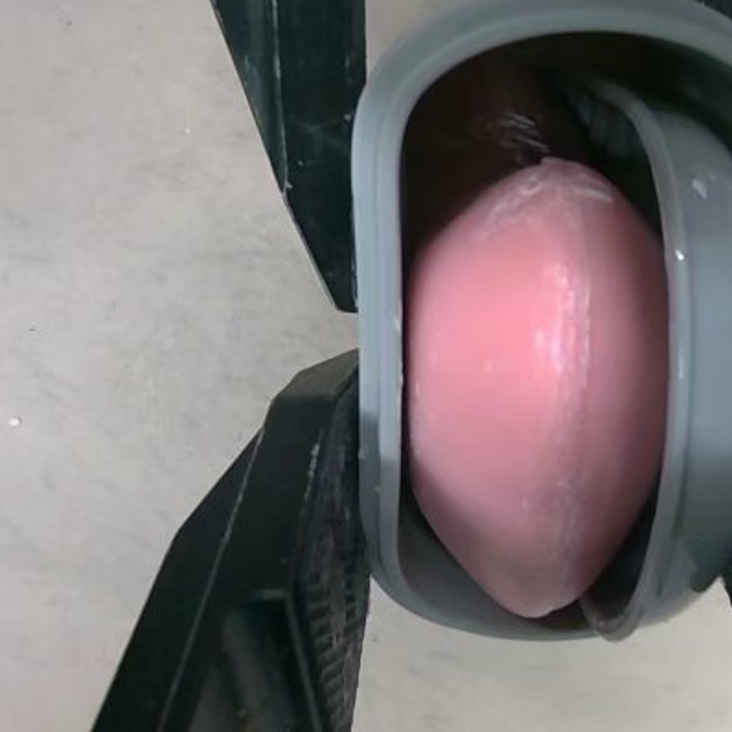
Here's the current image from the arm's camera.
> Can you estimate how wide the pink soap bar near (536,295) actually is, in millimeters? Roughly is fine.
I'd estimate 23 mm.
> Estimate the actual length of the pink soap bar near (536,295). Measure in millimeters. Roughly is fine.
That's around 43 mm.
